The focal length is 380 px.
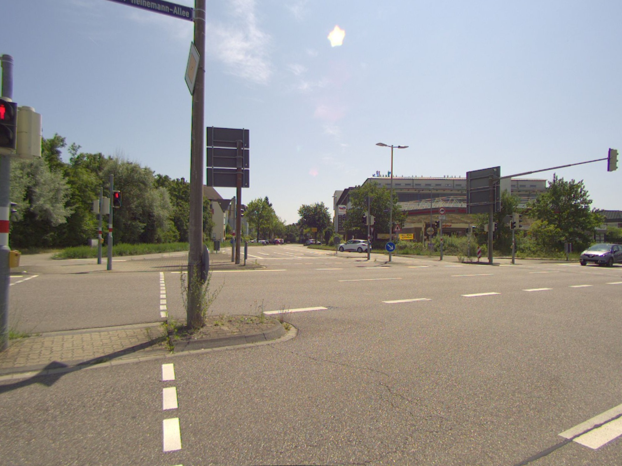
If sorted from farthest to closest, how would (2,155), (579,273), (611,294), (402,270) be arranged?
(579,273), (402,270), (611,294), (2,155)

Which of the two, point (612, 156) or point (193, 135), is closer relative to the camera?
point (193, 135)

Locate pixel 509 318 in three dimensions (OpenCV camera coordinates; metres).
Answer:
(3.74, 1.55, 7.38)

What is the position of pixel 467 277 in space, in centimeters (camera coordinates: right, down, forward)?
(582, 161, 1450)

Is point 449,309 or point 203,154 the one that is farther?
point 203,154

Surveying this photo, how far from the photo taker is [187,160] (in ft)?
18.8

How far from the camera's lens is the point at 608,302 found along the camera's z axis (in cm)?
968

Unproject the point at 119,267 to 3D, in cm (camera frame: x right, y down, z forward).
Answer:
(-721, 124, 1408)

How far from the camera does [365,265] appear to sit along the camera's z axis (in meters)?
18.7

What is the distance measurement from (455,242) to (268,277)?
1496 inches

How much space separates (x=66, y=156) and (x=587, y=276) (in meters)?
36.2

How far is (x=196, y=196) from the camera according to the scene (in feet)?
18.9

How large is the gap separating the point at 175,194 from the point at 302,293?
185 ft

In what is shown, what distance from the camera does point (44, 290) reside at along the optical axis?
28.2 ft

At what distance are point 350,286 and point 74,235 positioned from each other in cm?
2930

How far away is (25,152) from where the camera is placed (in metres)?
4.67

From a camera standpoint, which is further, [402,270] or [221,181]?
[221,181]

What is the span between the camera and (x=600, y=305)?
9.10 meters

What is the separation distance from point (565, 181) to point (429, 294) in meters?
46.8

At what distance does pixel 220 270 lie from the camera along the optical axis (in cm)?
1432

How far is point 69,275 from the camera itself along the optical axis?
37.6ft

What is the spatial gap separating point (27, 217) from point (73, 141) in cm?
857

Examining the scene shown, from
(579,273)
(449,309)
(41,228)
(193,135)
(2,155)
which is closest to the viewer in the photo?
(2,155)
